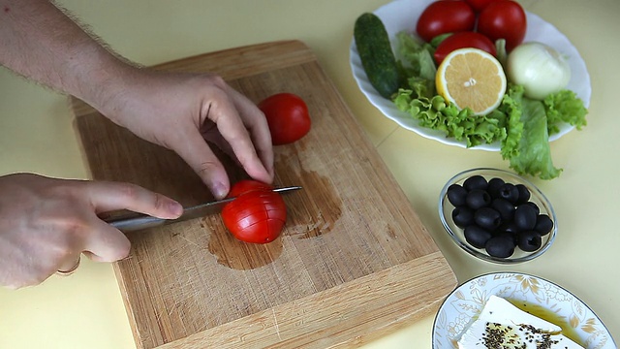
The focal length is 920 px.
object width the halved lemon: 6 centimeters
the halved lemon near column 472, row 79 distance from the green cucumber near column 377, row 54: 11 centimeters
distance the kitchen knife near column 188, row 213 to the bowl of black olives near column 497, row 215: 29 centimeters
grip width for the green cucumber: 3 centimeters
